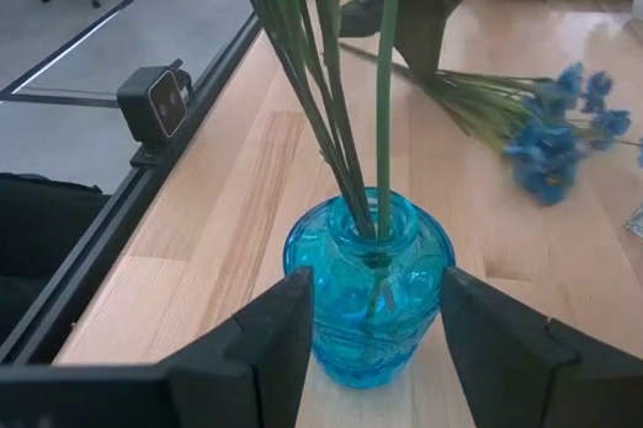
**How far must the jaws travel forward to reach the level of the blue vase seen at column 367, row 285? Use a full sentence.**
The forward distance from the fingertips along the gripper's pointing direction to the blue vase seen at column 367, row 285 is 1.7 cm.

